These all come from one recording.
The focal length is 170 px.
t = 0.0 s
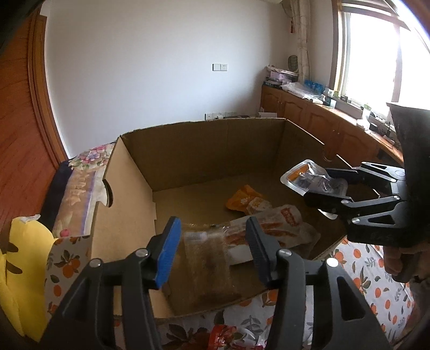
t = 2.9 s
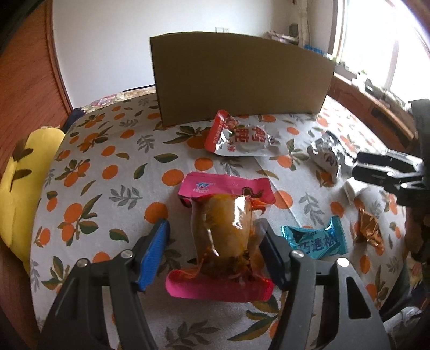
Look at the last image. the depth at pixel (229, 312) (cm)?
8.3 centimeters.
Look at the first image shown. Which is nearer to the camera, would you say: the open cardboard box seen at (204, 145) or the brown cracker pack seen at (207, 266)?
The brown cracker pack.
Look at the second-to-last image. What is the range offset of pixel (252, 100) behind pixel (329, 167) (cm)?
170.7 centimeters.
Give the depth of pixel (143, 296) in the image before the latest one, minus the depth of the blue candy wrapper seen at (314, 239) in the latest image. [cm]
-5.6 centimeters.
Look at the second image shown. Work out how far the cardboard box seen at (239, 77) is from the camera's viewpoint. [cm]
18.1 centimeters.
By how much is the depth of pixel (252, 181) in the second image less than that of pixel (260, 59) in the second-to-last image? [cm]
143.1 centimeters.
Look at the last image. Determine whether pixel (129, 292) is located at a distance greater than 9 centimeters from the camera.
No.
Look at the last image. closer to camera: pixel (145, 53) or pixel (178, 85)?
Pixel (178, 85).
